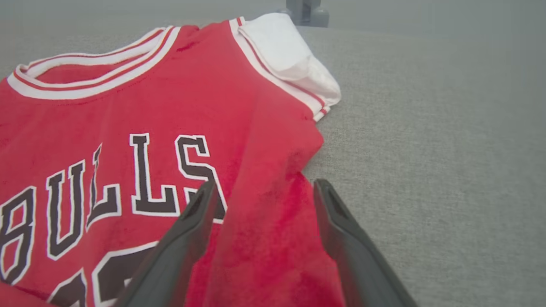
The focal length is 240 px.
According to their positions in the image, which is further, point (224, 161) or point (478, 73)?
point (478, 73)

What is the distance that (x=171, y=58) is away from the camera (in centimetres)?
21.3

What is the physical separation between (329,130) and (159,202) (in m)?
0.122

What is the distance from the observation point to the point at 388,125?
179mm

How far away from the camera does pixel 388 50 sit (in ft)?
0.785

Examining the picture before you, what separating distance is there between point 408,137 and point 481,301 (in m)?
0.103

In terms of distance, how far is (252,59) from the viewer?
0.673 ft

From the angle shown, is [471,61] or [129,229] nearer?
[129,229]

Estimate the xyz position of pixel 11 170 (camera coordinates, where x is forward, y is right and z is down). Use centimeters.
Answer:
(14.7, -17.5, 1.1)

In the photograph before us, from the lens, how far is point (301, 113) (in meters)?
0.169

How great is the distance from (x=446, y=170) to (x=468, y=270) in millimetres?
61

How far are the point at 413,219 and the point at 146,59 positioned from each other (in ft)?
0.784

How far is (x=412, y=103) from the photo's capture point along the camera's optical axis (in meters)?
0.192

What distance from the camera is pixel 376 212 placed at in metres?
0.141

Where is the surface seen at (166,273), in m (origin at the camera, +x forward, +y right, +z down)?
(0.061, -0.028, 0.032)

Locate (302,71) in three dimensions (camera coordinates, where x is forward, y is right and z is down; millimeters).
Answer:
(178, 21, -59)

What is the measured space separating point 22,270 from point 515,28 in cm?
75.7

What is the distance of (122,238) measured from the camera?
0.122 metres

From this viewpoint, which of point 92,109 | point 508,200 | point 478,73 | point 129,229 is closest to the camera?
point 129,229

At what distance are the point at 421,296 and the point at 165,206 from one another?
144mm

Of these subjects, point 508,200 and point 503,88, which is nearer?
point 508,200

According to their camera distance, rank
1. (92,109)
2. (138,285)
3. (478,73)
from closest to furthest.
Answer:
(138,285), (92,109), (478,73)

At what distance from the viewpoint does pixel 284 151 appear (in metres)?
0.147
